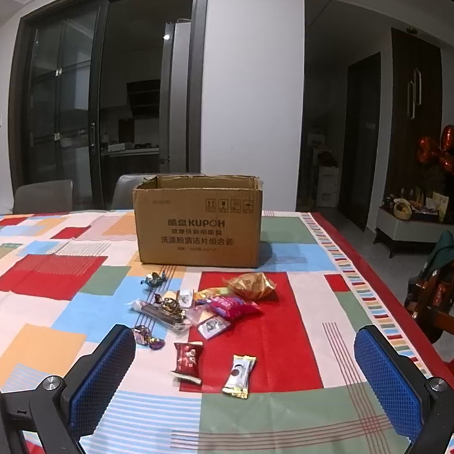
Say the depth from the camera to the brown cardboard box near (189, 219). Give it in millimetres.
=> 462 mm
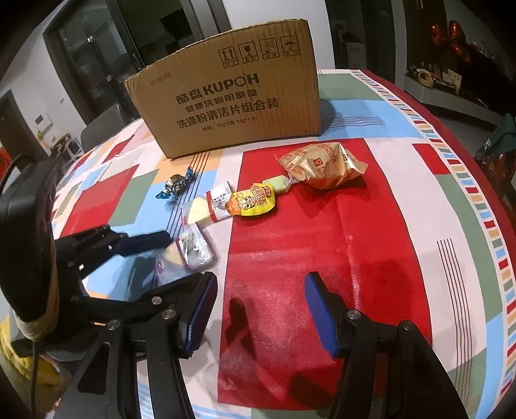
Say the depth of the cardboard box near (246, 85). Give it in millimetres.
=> 179 mm
